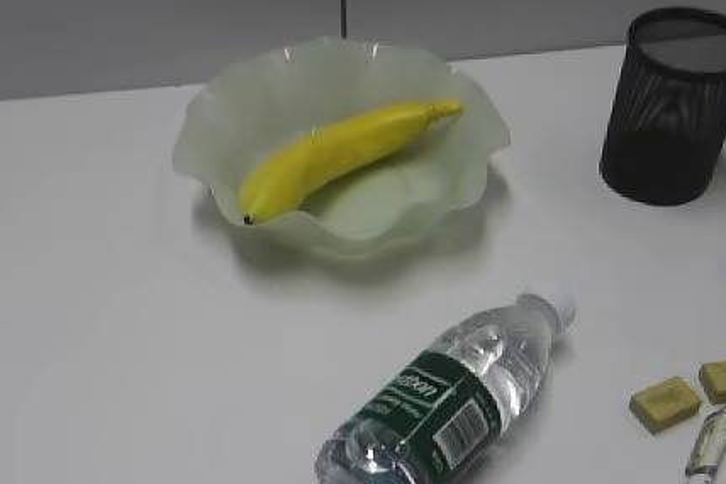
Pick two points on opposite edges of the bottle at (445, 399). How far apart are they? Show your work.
Physical span ~ 5.6 cm
Endpoints: (407, 366), (493, 441)
Apparent span = sqrt((493 - 407)**2 + (441 - 366)**2) = 114 px
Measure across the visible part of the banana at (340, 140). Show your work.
Physical span ~ 3.2 cm
Endpoints: (332, 125), (357, 168)
Apparent span = sqrt((357 - 332)**2 + (168 - 125)**2) = 50 px
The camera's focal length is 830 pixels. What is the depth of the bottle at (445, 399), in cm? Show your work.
Depth = focal length * physical span / apparent span = 830 * 5.6 / 114 = 40.8 cm
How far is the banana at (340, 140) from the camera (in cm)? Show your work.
Depth = focal length * physical span / apparent span = 830 * 3.2 / 50 = 53.1 cm
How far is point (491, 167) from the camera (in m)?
0.60
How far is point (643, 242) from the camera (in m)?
0.55
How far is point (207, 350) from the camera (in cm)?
48.8
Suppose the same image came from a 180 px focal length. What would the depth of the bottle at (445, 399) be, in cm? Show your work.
Depth = focal length * physical span / apparent span = 180 * 5.6 / 114 = 8.8 cm
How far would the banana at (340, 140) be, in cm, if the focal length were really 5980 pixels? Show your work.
Depth = focal length * physical span / apparent span = 5980 * 3.2 / 50 = 382.7 cm
